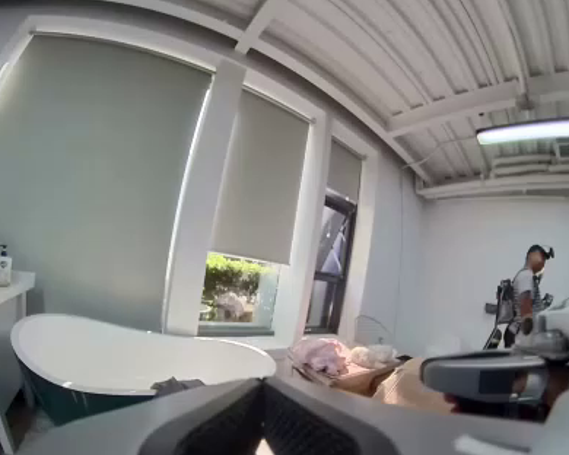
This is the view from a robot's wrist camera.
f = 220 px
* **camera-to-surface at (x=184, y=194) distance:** 130.4 cm.
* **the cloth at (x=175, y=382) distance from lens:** 56.4 cm.
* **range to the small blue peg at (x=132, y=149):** Not visible.
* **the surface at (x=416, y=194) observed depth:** 303.0 cm.
